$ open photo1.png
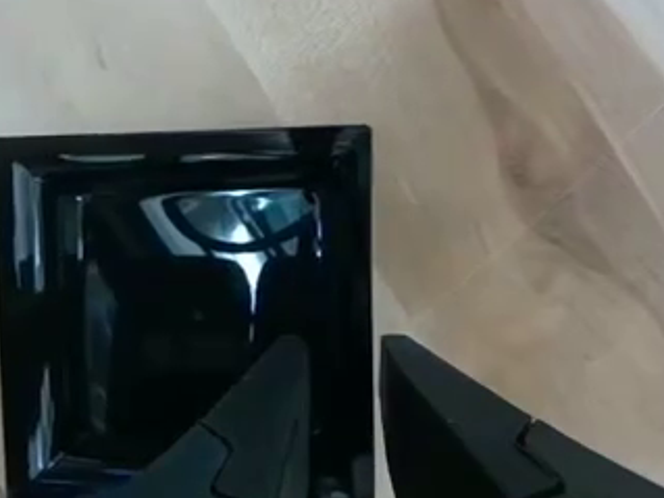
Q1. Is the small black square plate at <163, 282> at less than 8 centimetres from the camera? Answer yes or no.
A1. No.

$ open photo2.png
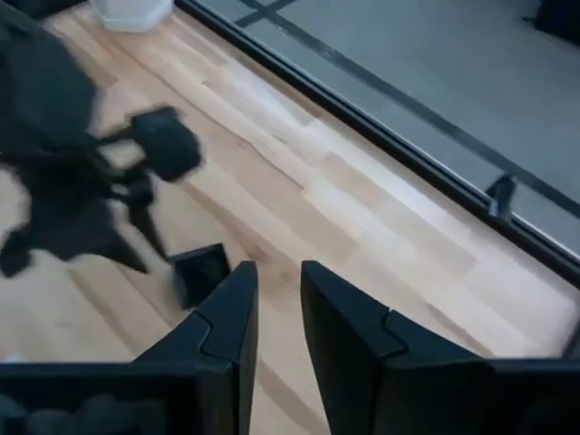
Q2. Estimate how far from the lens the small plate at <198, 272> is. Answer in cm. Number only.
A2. 41.2

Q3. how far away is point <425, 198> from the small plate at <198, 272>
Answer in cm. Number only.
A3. 30.4

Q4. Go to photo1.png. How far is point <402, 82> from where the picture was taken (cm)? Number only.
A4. 11.8

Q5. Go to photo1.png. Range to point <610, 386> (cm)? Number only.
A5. 11.8

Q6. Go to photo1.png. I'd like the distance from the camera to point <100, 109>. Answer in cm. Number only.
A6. 12.2

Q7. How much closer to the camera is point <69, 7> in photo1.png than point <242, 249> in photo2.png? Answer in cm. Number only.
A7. 32.7

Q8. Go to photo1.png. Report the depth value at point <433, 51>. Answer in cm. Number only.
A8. 11.7

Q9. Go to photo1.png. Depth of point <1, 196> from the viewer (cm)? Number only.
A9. 10.9

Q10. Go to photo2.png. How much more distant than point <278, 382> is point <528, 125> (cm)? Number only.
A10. 156.7

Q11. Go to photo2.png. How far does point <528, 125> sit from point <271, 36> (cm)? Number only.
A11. 133.0

